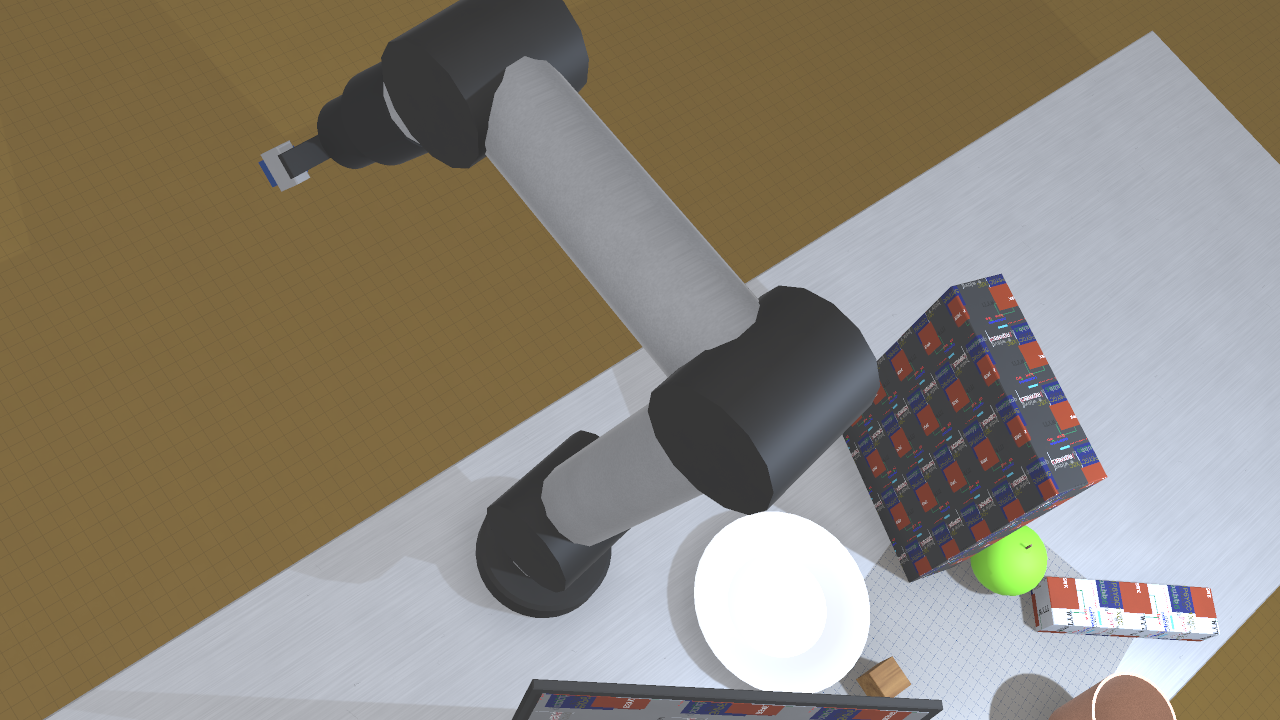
Prompt: the depth at the plate at [782, 603] in centimetres? A rough figure will do. Return JSON.
Response: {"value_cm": 125}

Prompt: Which is the closer of the two, the cube at [884, 679] or the surface at [680, 142]? Return JSON.
Response: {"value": "cube at [884, 679]"}

Prompt: How long would a straight line from the plate at [782, 603] to the box at [967, 431] be in centimetres? A rough figure will do. Return JSON.
Response: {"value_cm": 26}

